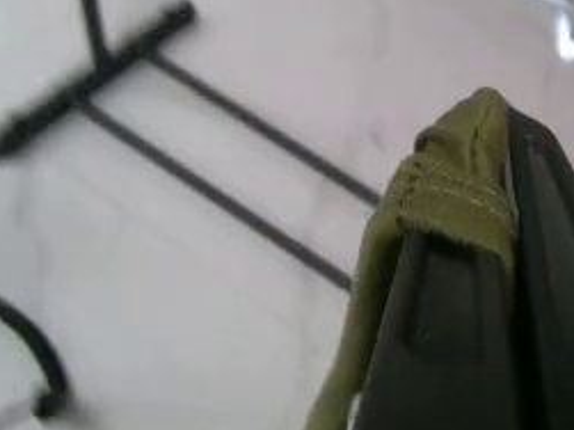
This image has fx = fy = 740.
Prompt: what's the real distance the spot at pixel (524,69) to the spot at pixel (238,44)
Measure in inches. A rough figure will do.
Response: 21 inches

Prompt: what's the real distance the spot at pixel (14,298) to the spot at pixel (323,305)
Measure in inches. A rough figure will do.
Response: 16 inches

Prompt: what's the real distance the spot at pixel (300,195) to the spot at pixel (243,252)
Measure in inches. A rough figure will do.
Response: 5 inches

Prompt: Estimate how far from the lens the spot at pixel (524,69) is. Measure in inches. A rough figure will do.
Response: 52 inches

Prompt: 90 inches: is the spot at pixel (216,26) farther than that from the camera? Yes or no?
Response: No

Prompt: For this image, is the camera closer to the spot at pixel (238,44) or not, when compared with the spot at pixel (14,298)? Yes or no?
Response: No

